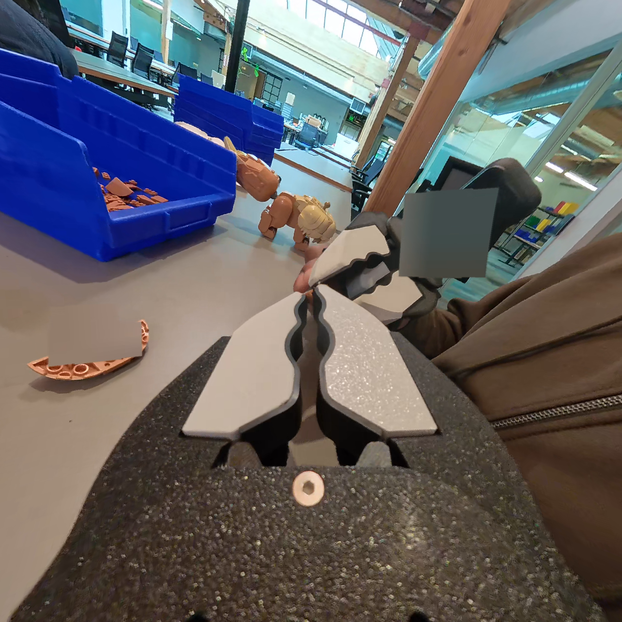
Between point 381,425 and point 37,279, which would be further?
point 37,279

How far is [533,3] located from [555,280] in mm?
5741

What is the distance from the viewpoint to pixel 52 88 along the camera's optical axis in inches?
14.19

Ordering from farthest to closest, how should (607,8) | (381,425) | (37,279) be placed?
(607,8)
(37,279)
(381,425)

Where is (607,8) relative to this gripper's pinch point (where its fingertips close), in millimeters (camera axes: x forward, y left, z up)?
(2077, -2525, 2562)

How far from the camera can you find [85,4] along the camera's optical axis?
4.480 m

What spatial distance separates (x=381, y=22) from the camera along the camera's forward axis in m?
4.913

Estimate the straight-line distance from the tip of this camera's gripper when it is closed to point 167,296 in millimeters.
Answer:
164

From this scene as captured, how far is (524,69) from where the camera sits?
124.97 inches

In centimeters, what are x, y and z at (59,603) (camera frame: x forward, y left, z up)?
(3.9, 3.7, -4.3)

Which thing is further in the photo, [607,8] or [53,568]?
[607,8]

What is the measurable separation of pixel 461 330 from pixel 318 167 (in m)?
2.005

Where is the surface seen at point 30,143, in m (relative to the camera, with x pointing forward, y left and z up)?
(0.188, 0.203, 0.121)

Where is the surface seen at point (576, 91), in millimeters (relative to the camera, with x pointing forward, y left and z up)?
(3151, -3202, 2650)

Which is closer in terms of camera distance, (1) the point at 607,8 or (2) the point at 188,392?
(2) the point at 188,392

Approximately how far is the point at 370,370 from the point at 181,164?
0.423 m

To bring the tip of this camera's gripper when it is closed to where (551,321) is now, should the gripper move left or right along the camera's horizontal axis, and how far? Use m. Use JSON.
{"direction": "right", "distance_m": 0.206}

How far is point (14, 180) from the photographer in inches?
8.47

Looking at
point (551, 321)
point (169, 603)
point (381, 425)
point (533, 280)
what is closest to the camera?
point (169, 603)

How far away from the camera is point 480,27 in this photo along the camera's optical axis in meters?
1.225

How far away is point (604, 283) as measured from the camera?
22.0cm

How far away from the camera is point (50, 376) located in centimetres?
14.4

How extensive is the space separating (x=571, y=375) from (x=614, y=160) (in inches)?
229.54

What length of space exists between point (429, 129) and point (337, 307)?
1834mm

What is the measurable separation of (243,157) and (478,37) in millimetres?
1643

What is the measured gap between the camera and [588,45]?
227.0 centimetres

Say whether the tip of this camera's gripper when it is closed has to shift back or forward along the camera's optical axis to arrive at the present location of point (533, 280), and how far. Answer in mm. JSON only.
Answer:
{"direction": "forward", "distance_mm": 146}
